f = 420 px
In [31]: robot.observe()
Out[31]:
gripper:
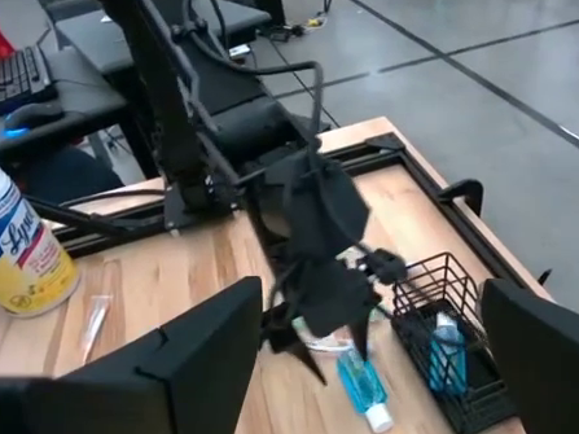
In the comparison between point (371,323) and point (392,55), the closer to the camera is point (371,323).
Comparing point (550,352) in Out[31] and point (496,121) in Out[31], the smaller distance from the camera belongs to point (550,352) in Out[31].
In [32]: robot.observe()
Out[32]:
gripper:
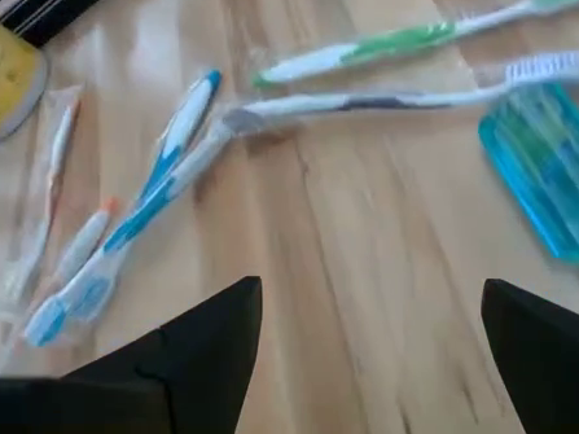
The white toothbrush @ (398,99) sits 0.20 m from the camera.
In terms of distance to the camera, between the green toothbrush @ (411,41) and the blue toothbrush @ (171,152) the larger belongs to the blue toothbrush.
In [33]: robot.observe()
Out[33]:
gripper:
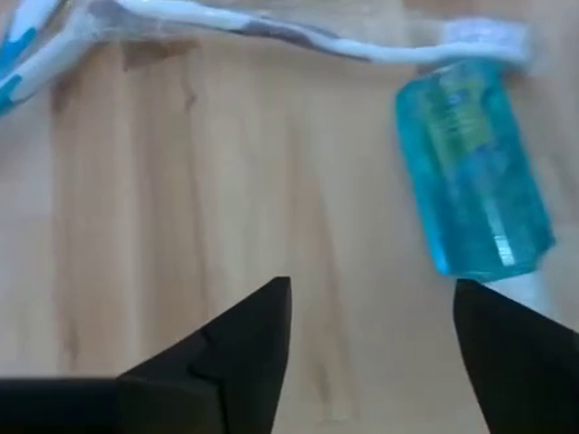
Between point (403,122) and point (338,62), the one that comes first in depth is point (403,122).
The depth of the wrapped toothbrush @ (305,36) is 0.17 m.
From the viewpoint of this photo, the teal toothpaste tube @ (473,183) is 0.13 m away.
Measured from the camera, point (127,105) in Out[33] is 0.20 m away.
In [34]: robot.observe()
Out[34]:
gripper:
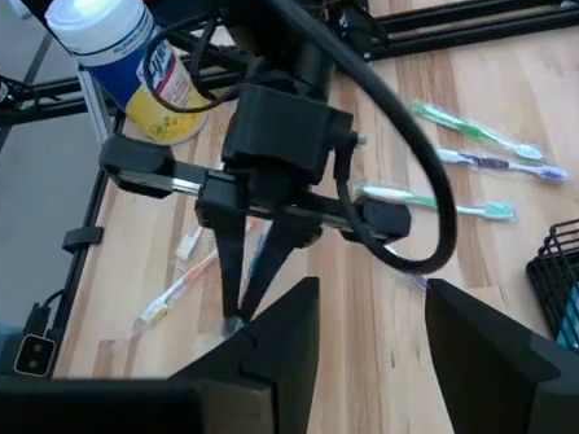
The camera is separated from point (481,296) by 0.43 m.
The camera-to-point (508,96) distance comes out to 0.54 m.
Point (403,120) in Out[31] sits 2.56 m from the camera.
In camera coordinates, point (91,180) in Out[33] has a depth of 0.20 m.
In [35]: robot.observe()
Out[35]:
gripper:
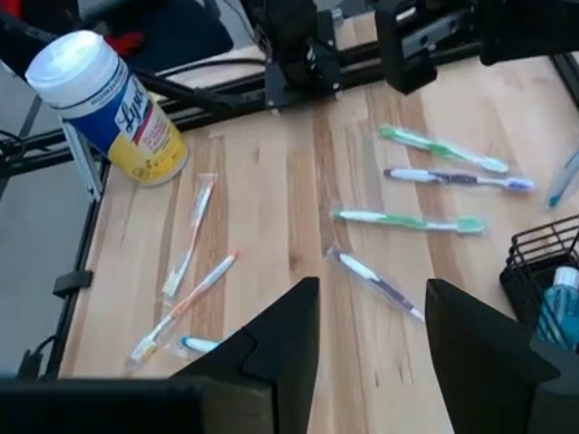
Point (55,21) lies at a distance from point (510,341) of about 1.78 m.
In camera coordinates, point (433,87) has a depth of 0.61 m.
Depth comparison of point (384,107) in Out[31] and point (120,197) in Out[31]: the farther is point (384,107) in Out[31].
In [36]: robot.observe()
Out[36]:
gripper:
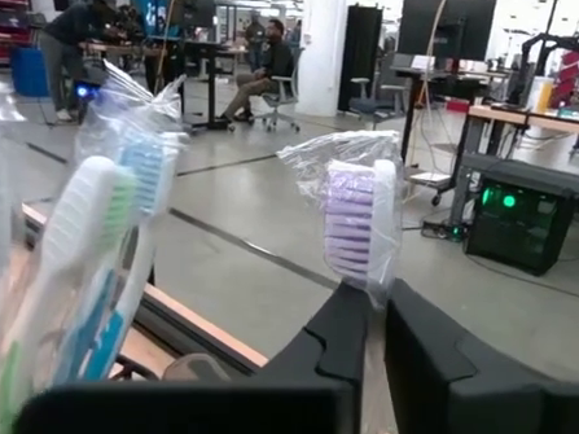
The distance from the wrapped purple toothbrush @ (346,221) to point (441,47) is 3.49 m.
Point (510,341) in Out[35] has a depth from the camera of 0.07 m.
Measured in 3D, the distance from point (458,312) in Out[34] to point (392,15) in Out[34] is 0.67 m.
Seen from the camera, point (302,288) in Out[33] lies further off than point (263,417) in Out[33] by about 0.08 m.
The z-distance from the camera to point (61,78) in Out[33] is 0.22 m.
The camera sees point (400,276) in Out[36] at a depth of 2.28 m.
